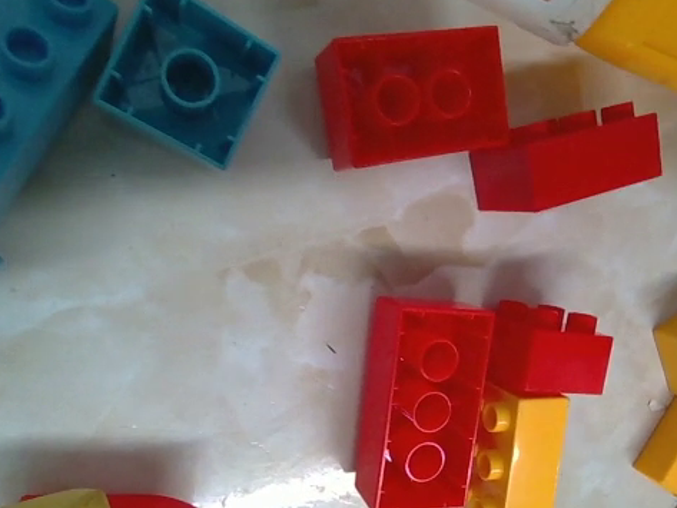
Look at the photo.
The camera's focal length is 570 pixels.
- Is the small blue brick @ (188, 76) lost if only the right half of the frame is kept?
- yes
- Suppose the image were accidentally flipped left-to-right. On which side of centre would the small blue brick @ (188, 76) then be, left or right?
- right
